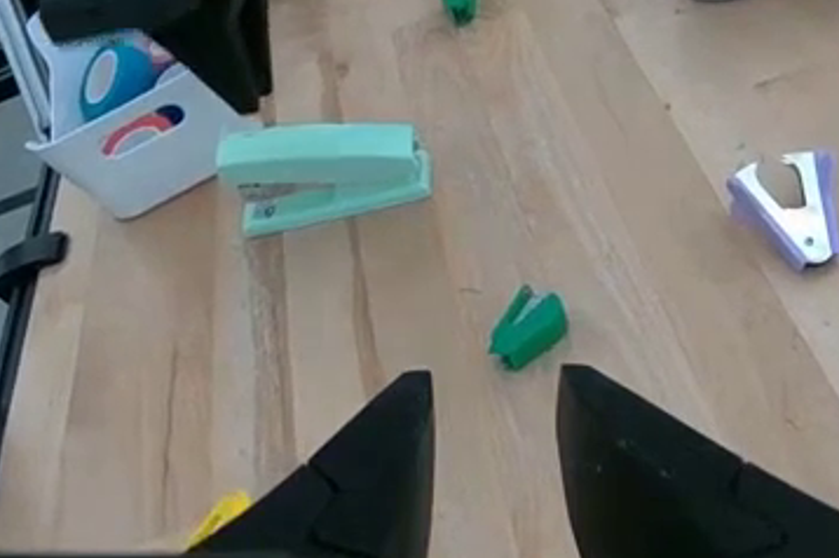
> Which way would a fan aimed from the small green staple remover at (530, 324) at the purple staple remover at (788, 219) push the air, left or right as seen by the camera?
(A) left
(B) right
(B)
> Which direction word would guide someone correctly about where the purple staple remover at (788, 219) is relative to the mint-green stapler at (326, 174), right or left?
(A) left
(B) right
(B)
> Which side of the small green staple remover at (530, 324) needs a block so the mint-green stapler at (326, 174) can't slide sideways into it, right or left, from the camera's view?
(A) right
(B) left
(B)
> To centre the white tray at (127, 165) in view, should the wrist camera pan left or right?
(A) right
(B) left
(B)
